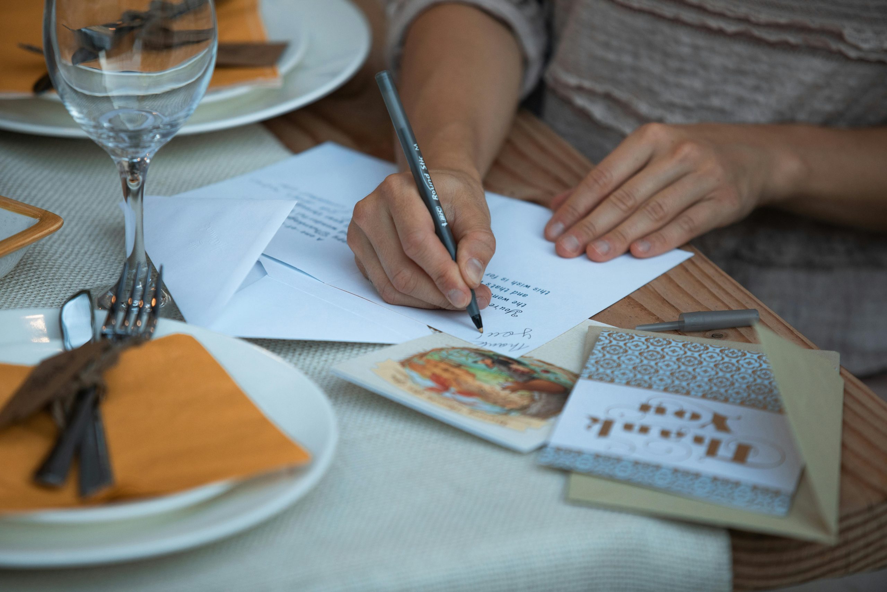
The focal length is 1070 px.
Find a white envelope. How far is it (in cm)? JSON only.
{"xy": [255, 281], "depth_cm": 59.1}
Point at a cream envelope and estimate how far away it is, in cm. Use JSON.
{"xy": [809, 432], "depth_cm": 44.8}
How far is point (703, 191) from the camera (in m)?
0.695
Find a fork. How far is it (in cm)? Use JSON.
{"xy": [86, 405], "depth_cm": 43.3}
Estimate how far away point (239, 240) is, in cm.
58.6
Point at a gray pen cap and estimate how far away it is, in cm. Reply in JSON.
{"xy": [706, 320], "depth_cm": 55.9}
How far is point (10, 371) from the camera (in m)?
0.461
